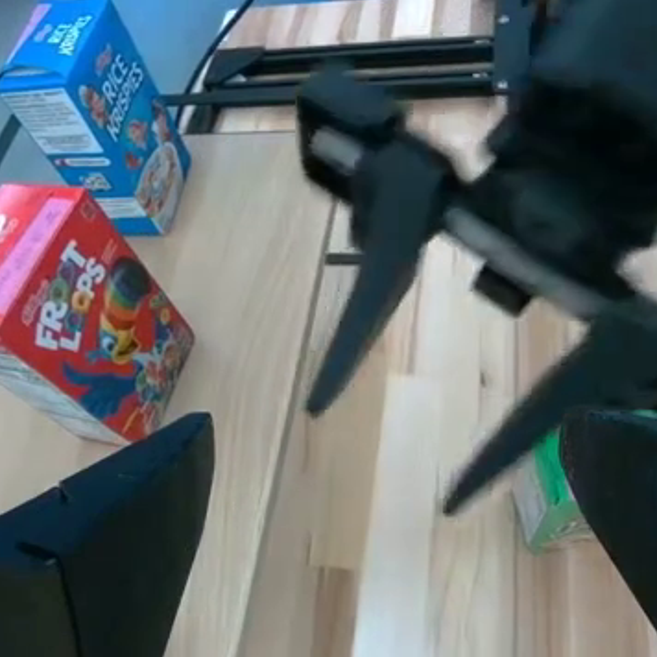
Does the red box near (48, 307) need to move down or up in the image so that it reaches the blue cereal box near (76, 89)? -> up
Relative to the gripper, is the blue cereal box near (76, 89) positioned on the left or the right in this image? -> left
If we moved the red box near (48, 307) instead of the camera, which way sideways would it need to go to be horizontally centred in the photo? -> right
